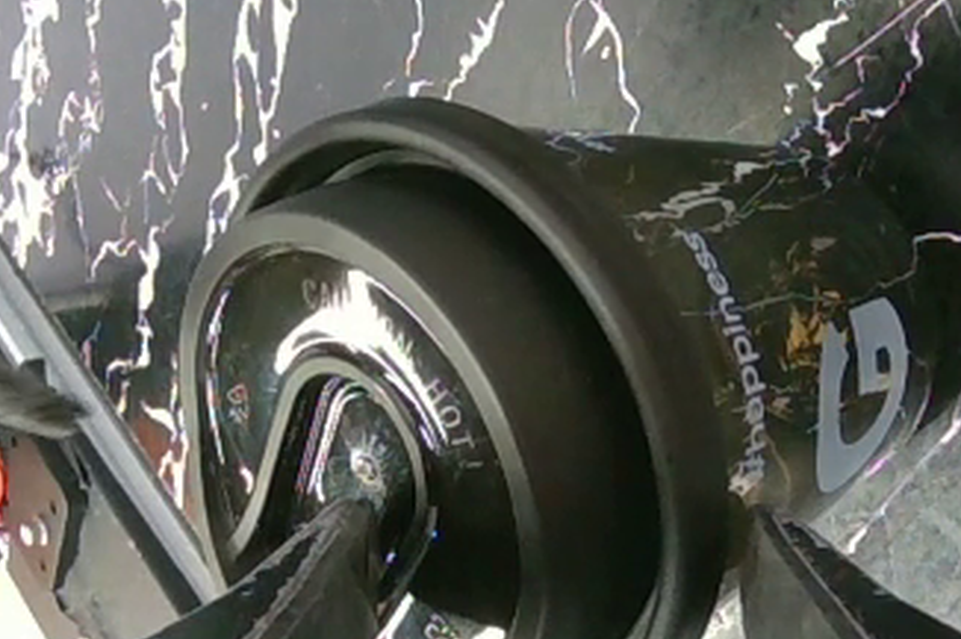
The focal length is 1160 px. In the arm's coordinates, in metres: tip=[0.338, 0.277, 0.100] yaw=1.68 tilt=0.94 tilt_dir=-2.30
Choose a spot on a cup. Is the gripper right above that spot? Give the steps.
Cup: pixel (800, 369)
Where the gripper would land: (561, 527)
Gap right in the image: about 0.016 m
Gap up in the image: about 0.018 m
Image right, in the arm's axes = (cos(yaw), sin(yaw)) = (cos(1.68), sin(1.68)) = (-0.109, 0.994)
Image up, in the arm's axes = (-sin(yaw), cos(yaw)) = (-0.994, -0.109)
Move = gap right * image right + gap up * image up = 0.016 * (-0.109, 0.994) + 0.018 * (-0.994, -0.109) = (-0.020, 0.014) m
Target = tip + move = (0.338, 0.277) + (-0.020, 0.014) = (0.318, 0.291) m
Distance to move = sqrt((-0.020)^2 + 0.014^2) = 0.024 m
Lined up (within 0.02 m)? 0.024 >= 0.02, so no
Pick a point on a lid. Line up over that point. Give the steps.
Lid: pixel (479, 290)
Where the gripper would land: (561, 527)
Gap right in the image: about 0.004 m
Gap up in the image: about 0.033 m
Image right, in the arm's axes = (cos(yaw), sin(yaw)) = (cos(1.68), sin(1.68)) = (-0.109, 0.994)
Image up, in the arm's axes = (-sin(yaw), cos(yaw)) = (-0.994, -0.109)
Move = gap right * image right + gap up * image up = 0.004 * (-0.109, 0.994) + 0.033 * (-0.994, -0.109) = (-0.033, 0.000) m
Target = tip + move = (0.338, 0.277) + (-0.033, 0.000) = (0.305, 0.277) m
Distance to move = sqrt((-0.033)^2 + 0.000^2) = 0.033 m
Already lined up (within 0.02 m)? 0.033 >= 0.02, so no
